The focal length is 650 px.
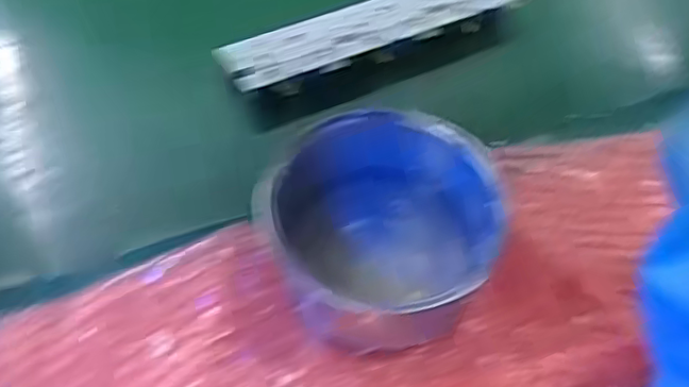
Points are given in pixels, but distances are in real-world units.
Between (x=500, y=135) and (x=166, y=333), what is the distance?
38.6cm

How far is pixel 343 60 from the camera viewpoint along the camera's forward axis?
1.561 ft

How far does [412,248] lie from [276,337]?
3.49 inches

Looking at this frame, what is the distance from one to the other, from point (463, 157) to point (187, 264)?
0.536ft

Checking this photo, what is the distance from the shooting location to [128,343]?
339mm

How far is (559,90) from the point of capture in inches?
21.97

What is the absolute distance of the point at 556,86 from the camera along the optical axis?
0.558m

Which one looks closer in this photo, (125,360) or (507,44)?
(125,360)

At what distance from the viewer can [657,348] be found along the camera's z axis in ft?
0.970

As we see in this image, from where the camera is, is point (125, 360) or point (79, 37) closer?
point (125, 360)

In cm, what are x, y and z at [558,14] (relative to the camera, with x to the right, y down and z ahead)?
(17.7, -14.8, 53.7)

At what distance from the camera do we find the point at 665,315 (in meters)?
0.278

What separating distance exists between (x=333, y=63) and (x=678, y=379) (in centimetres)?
30.2

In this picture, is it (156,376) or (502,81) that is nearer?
(156,376)

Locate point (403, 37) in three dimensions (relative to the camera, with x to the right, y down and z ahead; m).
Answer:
(0.044, -0.117, 0.489)

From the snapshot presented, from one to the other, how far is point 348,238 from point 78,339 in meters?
0.154

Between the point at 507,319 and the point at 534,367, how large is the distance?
0.105ft

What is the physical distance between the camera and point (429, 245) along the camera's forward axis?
0.360 m

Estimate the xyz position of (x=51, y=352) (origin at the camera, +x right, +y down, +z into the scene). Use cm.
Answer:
(-15.1, 8.2, 33.5)

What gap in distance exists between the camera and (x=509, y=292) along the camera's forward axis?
371 millimetres

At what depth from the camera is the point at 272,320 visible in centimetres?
34.6
